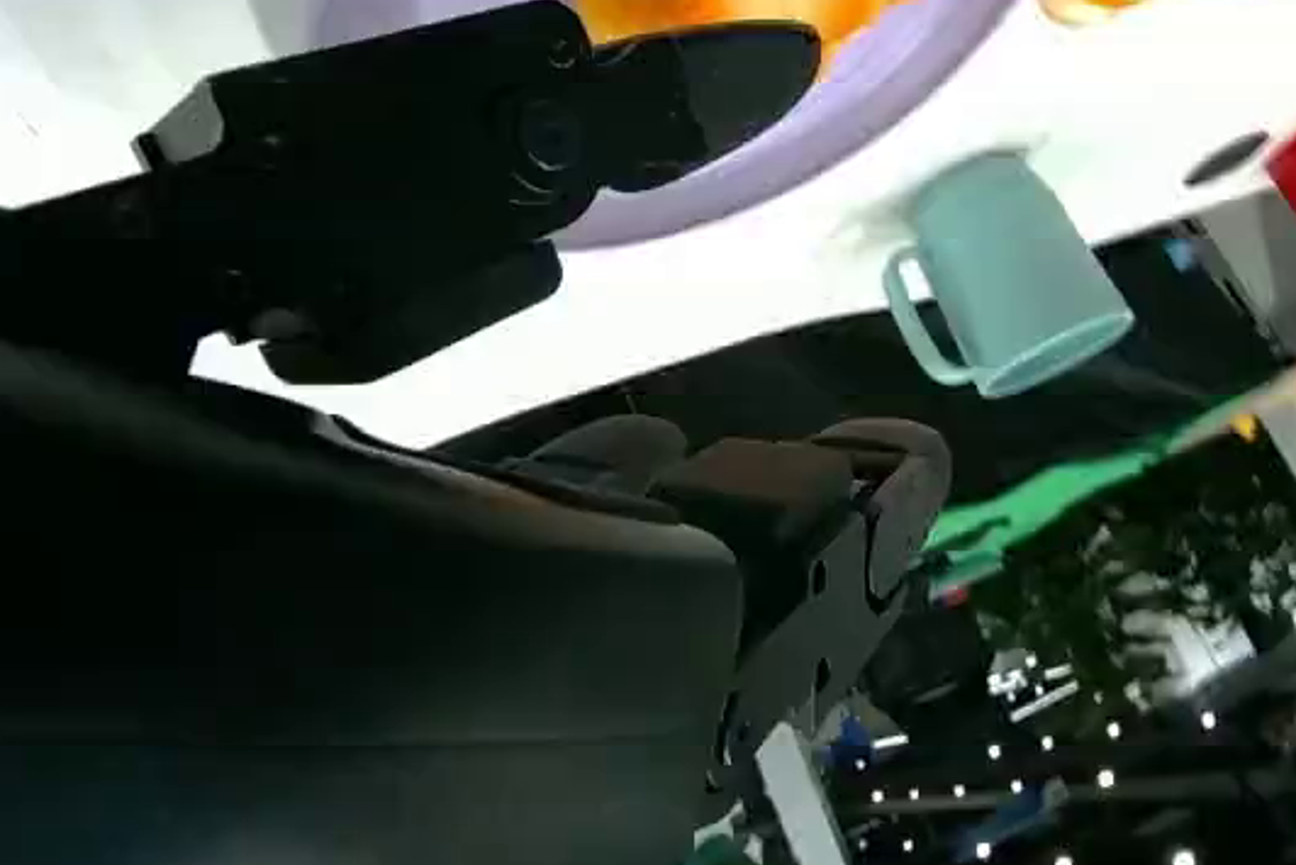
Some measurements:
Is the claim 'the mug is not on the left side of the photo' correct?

Yes.

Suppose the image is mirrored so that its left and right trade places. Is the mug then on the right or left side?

Left.

